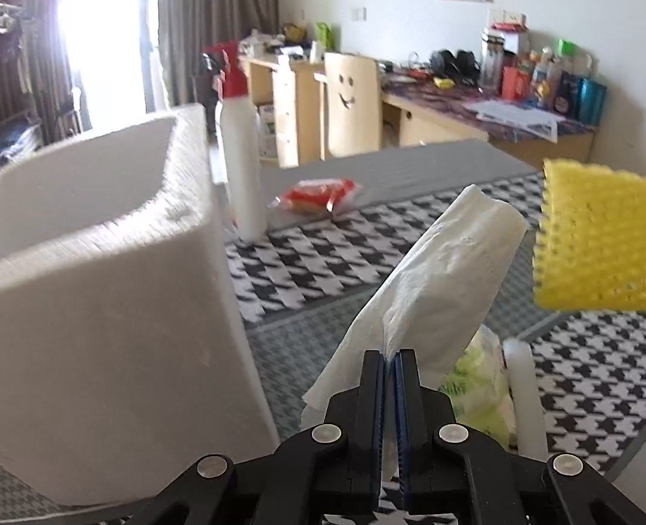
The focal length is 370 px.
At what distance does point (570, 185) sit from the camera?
0.132 m

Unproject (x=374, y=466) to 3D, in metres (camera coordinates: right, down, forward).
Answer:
(0.010, 0.045, 0.072)

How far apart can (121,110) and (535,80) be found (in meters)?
3.563

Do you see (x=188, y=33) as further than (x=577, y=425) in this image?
Yes

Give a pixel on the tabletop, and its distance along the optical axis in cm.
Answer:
(613, 376), 21.0 cm

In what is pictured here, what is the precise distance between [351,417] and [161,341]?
0.218 ft

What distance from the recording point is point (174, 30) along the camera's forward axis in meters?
2.765

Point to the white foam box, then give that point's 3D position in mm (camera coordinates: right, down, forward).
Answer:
(84,268), at (-69, 1, 89)

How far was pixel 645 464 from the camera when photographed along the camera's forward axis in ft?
0.481

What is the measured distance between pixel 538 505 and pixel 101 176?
273mm

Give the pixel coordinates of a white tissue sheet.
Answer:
[439, 280]

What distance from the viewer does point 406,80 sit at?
113.6cm

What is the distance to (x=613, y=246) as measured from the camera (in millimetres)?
125

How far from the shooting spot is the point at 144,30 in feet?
8.988

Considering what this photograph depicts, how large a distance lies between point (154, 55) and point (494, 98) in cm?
327.9

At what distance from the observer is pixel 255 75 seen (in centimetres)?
232.1

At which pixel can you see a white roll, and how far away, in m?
(526,388), 0.207 m

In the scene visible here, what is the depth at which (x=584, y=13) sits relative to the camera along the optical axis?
0.760 meters

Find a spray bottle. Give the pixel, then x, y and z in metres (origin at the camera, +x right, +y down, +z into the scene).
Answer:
[240, 160], at (-0.078, -0.092, 0.325)

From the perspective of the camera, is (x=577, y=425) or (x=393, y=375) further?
(x=577, y=425)

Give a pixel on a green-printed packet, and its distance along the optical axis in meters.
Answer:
[481,382], 0.199 meters

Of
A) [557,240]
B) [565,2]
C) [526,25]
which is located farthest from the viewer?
[526,25]

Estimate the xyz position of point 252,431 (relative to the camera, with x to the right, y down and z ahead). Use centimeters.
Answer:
(-3.6, 7.9, 16.2)
